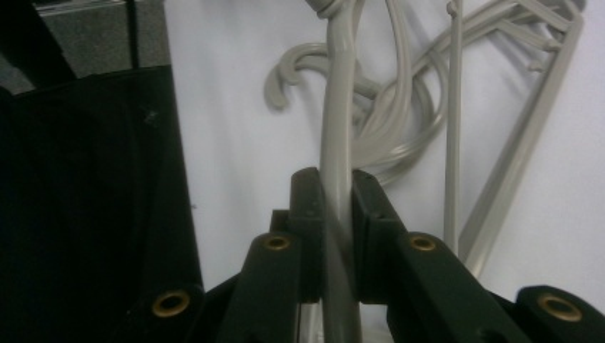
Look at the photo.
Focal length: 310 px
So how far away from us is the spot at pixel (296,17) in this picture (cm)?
27 cm.
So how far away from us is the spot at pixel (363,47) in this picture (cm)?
26 cm.
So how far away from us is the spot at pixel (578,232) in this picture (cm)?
21 cm.
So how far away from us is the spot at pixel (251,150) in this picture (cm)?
23 cm.
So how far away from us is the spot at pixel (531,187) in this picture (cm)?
22 cm.
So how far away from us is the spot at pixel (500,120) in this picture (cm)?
24 cm.
